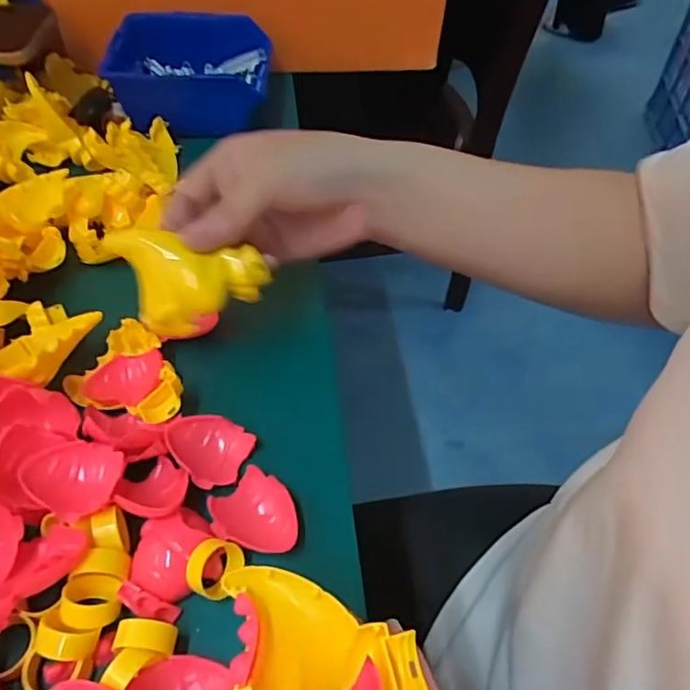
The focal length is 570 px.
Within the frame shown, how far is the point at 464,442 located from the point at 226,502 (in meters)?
0.901

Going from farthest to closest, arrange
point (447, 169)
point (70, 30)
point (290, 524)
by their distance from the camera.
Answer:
point (70, 30) → point (447, 169) → point (290, 524)

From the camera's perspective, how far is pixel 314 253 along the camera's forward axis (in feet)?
1.100

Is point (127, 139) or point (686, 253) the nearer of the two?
point (686, 253)

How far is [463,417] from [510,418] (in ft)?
0.323

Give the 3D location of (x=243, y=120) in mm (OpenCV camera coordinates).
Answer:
(-91, -202, 518)

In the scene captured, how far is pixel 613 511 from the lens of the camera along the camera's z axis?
22.4cm

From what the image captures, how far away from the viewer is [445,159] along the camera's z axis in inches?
12.90

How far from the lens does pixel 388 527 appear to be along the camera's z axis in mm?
490

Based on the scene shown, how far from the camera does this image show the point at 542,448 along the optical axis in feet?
3.765

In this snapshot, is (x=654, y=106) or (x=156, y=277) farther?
(x=654, y=106)

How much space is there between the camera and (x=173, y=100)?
491mm

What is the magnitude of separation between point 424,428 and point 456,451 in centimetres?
7.7

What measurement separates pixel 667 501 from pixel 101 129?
50.7cm

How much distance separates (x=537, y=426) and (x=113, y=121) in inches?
37.75

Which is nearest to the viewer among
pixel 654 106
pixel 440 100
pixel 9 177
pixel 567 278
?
pixel 567 278

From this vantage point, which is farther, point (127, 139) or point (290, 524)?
point (127, 139)

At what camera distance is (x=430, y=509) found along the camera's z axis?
502 mm

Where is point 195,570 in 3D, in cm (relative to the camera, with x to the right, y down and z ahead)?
(-6.8, 10.3, 26.5)

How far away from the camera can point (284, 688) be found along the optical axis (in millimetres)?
206

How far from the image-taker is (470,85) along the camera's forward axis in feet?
3.606

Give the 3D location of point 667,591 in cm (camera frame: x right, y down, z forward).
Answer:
(10.8, 8.3, 19.1)

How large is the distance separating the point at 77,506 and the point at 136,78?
1.167 ft
